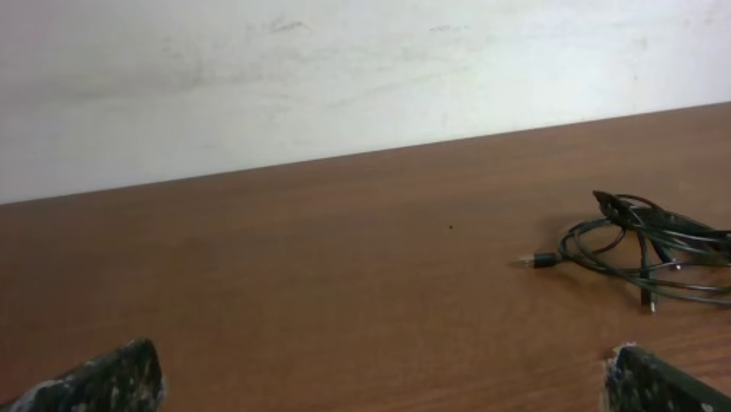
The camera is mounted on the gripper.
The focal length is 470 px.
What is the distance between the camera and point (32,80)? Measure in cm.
55.8 centimetres, roughly.
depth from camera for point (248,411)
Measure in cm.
Close to 29.8 centimetres.
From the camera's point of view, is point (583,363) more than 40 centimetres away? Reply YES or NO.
NO
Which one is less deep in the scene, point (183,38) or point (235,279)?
Point (235,279) is the nearer one.
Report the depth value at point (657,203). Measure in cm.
Its depth is about 43.5 centimetres.
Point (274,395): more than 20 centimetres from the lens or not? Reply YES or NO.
YES
